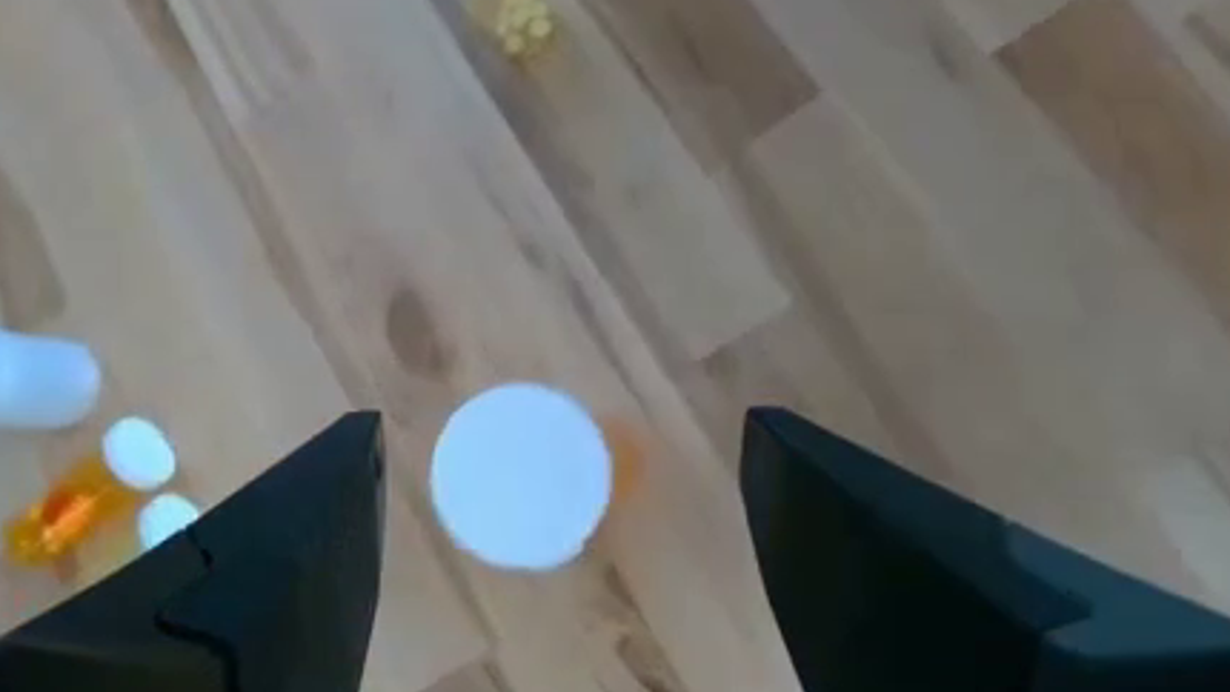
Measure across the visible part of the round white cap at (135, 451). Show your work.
Real span ~ 2.8 cm
Endpoints: (110, 426), (165, 481)
Span in the image = sqrt((165 - 110)**2 + (481 - 426)**2) = 78 px
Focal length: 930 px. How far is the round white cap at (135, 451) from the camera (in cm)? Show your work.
Depth = focal length * real span / span in the image = 930 * 2.8 / 78 = 33.4 cm
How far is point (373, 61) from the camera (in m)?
0.337
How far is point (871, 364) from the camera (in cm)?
27.0
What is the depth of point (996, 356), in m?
0.260
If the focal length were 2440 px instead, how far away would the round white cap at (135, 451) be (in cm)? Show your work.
Depth = focal length * real span / span in the image = 2440 * 2.8 / 78 = 87.6 cm
